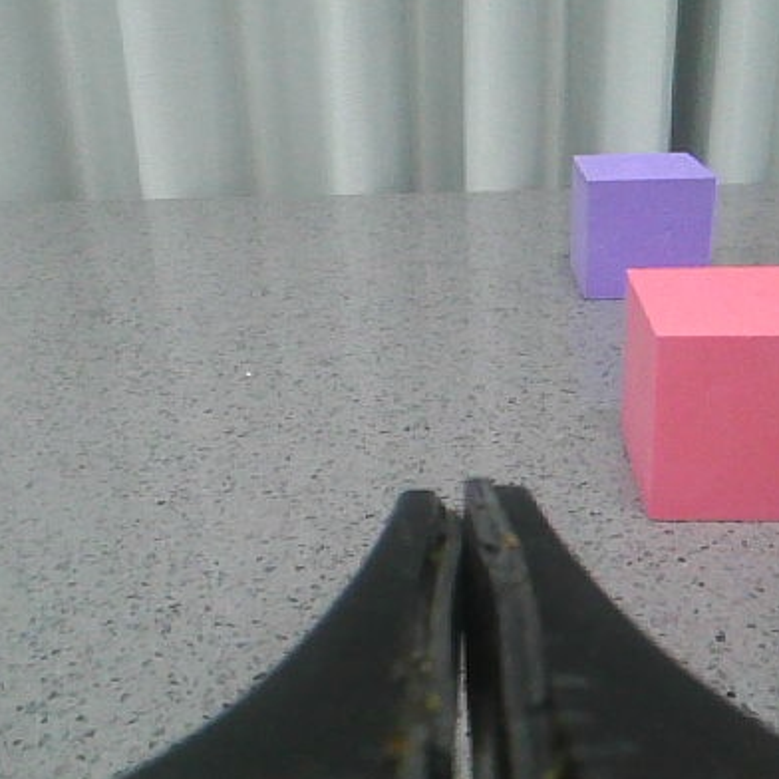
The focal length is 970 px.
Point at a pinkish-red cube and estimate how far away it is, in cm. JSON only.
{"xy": [746, 356], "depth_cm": 27.6}
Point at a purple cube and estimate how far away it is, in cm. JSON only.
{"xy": [640, 205], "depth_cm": 46.3}
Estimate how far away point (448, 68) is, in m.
0.698
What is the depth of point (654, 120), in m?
0.692
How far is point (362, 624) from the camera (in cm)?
8.7
